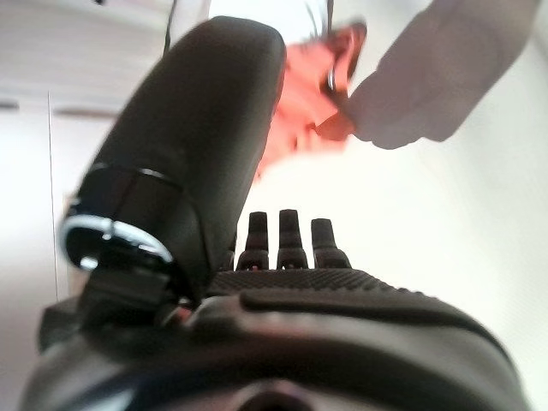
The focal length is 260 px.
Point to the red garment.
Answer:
(301, 92)

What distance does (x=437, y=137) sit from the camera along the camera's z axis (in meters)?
0.267

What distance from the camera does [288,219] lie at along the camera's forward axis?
165 millimetres

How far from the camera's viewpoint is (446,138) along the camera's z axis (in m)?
0.264
